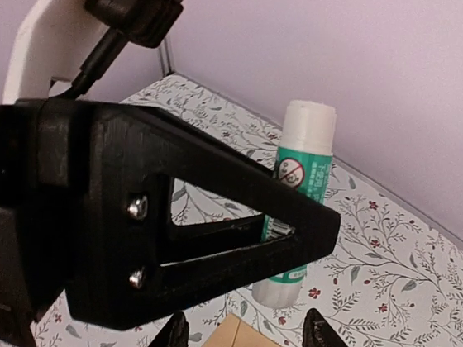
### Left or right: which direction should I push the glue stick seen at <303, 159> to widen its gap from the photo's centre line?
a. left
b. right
b

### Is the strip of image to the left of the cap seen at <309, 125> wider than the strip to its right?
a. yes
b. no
a

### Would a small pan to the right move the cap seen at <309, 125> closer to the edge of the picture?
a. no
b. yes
a

